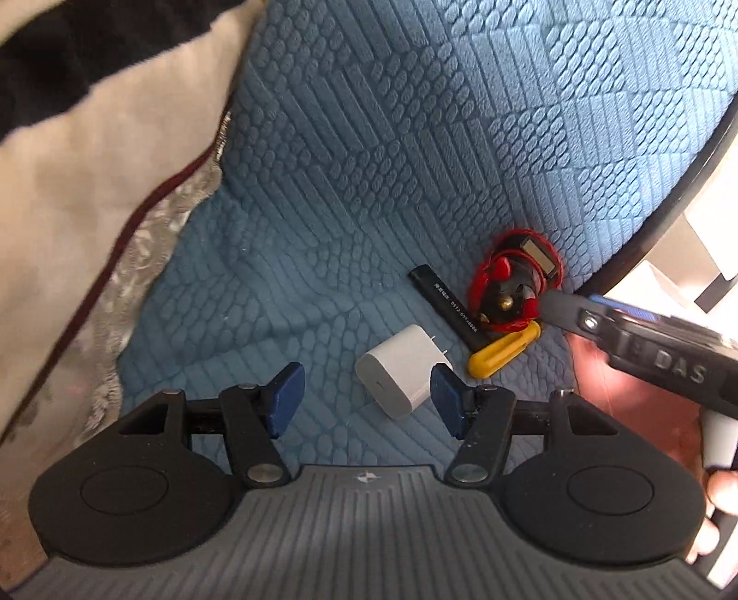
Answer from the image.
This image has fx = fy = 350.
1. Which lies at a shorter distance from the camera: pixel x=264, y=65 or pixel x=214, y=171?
pixel x=264, y=65
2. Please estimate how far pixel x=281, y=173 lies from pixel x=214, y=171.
approximately 4.9 cm
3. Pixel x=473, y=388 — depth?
approximately 10.9 cm
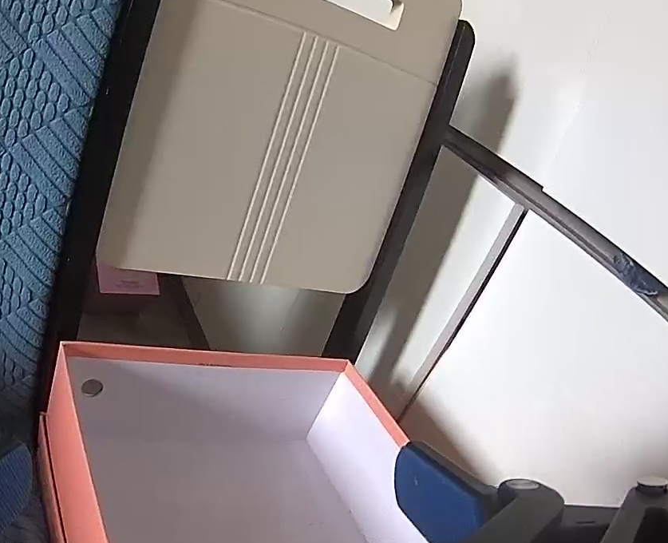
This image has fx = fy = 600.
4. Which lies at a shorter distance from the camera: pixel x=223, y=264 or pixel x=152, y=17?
pixel x=152, y=17
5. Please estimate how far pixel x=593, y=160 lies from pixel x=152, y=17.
approximately 46.1 cm
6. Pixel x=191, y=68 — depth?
approximately 44.0 cm
